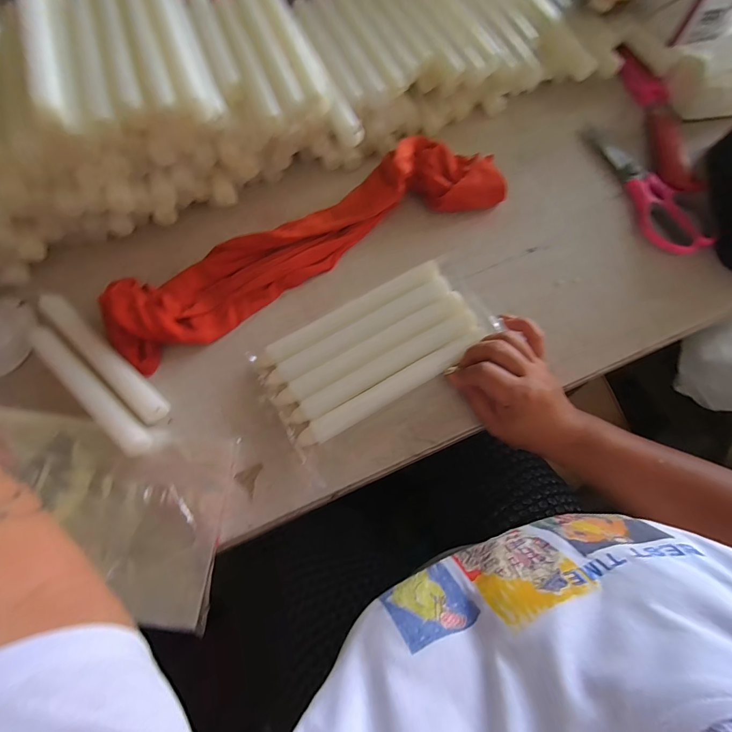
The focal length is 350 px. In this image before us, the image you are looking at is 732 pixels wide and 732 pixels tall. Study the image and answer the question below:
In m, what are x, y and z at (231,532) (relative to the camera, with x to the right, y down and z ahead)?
(-0.118, 0.145, 0.306)

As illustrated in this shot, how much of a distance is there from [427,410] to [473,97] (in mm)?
407

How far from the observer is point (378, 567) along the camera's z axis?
1.518ft

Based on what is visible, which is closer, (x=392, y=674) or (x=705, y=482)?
(x=392, y=674)

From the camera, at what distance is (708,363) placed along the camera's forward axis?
0.418 m

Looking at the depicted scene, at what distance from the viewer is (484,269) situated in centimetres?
39.0

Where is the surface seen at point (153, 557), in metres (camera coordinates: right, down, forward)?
(-0.182, 0.163, 0.298)

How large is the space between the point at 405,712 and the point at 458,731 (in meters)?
0.026

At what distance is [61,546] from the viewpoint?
0.638ft

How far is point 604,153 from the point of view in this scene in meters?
0.435

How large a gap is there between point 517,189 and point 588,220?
0.090 m

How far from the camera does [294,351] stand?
344 millimetres

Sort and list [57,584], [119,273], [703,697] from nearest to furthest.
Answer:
1. [703,697]
2. [57,584]
3. [119,273]

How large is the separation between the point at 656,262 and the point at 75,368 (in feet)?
1.991

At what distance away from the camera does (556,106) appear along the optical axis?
0.463 m

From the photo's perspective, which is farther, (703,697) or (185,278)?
(185,278)

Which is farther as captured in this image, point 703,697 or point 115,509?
point 115,509

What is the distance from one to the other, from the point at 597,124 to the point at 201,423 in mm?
598

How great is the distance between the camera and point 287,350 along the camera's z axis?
0.342 metres

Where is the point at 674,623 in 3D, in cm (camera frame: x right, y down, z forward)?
(14.3, 11.9, 16.2)

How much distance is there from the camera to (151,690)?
15.8cm

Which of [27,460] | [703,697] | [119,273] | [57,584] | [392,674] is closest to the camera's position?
[703,697]

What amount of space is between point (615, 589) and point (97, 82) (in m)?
0.530
